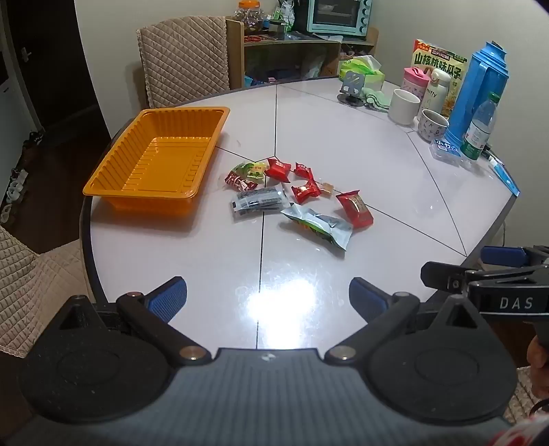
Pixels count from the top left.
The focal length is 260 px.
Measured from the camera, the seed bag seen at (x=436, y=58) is 59 centimetres away.
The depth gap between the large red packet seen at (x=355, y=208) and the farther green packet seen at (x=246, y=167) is 6 centimetres.
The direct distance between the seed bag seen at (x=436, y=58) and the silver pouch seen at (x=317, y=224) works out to 76 centimetres.
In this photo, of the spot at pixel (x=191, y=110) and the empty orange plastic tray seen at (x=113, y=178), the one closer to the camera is the empty orange plastic tray seen at (x=113, y=178).
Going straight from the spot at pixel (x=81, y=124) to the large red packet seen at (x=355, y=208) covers 279 centimetres.
